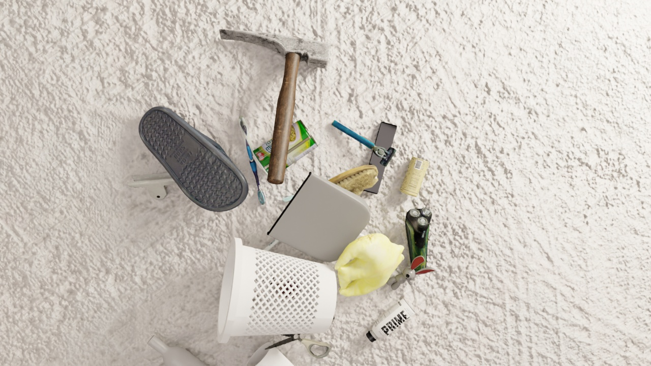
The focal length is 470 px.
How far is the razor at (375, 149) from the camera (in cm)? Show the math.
Opposite edges: (334, 120), (389, 161)
True size across the line of sight ≈ 14.2 cm
Apparent size = √((389 - 334)² + (161 - 120)²) = 69 px
Distance from the camera = focal length · true size / apparent size = 470 · 14.2 / 69 = 96.7 cm
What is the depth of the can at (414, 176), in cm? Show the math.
Opposite edges: (421, 158), (408, 195)
True size across the line of sight ≈ 8.1 cm
Apparent size = √((421 - 408)² + (195 - 158)²) = 39 px
Distance from the camera = focal length · true size / apparent size = 470 · 8.1 / 39 = 97.6 cm
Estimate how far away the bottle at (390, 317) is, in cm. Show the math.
Opposite edges: (368, 338), (409, 305)
True size across the line of sight ≈ 11.6 cm
Apparent size = √((409 - 368)² + (338 - 305)²) = 53 px
Distance from the camera = focal length · true size / apparent size = 470 · 11.6 / 53 = 102.9 cm
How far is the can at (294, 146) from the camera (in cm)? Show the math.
Opposite edges: (258, 164), (307, 130)
True size across the line of sight ≈ 12.0 cm
Apparent size = √((307 - 258)² + (164 - 130)²) = 60 px
Distance from the camera = focal length · true size / apparent size = 470 · 12.0 / 60 = 94.0 cm
